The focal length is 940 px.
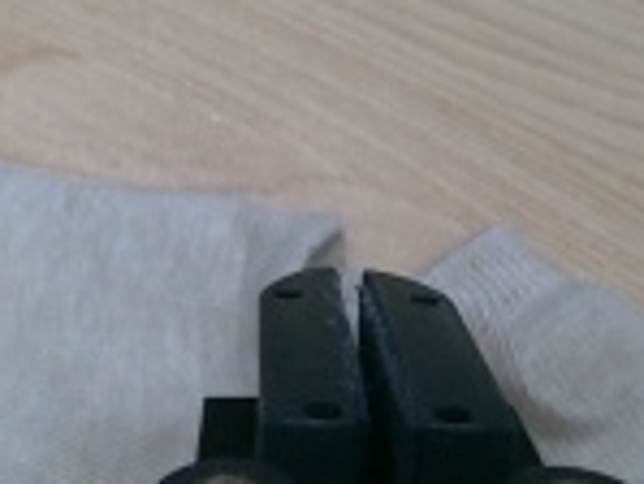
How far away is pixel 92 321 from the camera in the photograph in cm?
13.2

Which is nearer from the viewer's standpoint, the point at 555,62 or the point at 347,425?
the point at 347,425

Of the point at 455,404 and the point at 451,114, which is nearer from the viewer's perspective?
the point at 455,404

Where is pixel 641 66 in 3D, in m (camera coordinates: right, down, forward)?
(0.056, -0.031, 0.172)

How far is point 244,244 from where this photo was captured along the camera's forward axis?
0.140 m

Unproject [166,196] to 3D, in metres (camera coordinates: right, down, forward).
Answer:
(-0.024, -0.007, 0.146)

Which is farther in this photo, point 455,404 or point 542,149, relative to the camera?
point 542,149

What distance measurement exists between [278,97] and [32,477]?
0.078 metres

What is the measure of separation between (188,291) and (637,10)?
0.103 metres

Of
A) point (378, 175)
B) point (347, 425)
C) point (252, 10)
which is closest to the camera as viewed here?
point (347, 425)

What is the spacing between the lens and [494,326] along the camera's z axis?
4.59 inches

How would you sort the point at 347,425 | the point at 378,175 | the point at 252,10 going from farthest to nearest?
the point at 252,10 > the point at 378,175 > the point at 347,425

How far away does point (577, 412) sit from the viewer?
106 millimetres

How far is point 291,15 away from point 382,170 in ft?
0.127

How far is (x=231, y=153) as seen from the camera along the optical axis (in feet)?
0.501

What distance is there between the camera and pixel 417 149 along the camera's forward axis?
156mm

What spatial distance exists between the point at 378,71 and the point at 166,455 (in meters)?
0.088

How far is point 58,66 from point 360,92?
0.052 meters

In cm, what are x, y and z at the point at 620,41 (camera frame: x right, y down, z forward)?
(5.3, -3.6, 17.5)

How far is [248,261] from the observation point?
13.8 centimetres

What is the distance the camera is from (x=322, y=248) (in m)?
0.142

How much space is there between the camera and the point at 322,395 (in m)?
0.080
